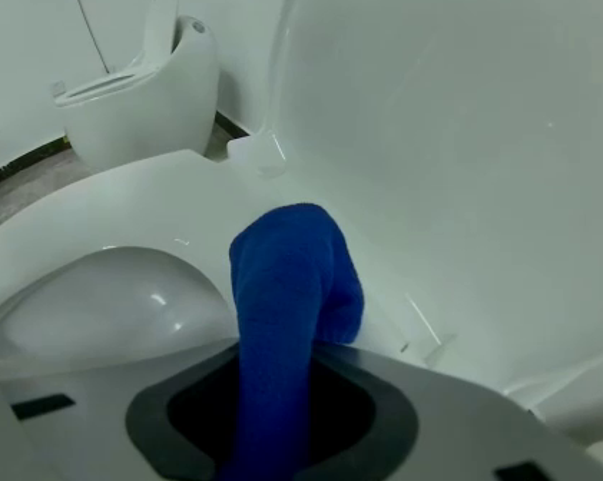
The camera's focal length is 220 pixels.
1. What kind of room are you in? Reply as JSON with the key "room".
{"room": "bathroom"}
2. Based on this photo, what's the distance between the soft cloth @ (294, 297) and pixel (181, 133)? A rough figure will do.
Around 92 cm
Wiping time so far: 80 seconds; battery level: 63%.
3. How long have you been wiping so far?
80 seconds
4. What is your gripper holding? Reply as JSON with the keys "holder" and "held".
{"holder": "gripper", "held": "blue cloth"}
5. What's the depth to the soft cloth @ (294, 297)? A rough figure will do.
Around 8 cm
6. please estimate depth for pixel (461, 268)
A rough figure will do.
Around 12 cm
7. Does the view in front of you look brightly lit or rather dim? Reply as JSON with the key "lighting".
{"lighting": "rather dim"}
